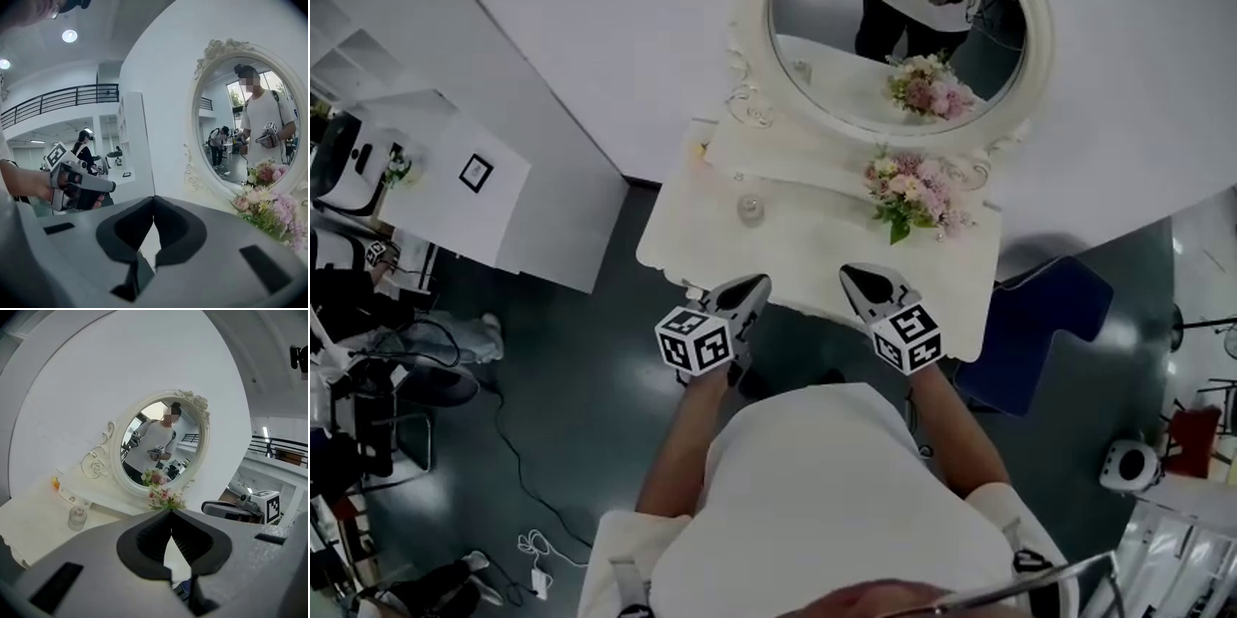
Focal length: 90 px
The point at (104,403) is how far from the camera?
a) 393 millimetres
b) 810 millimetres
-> a
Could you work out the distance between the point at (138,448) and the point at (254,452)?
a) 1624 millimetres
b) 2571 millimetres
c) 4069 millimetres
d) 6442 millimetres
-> c
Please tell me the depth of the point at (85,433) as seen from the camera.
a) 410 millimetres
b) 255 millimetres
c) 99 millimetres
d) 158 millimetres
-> a
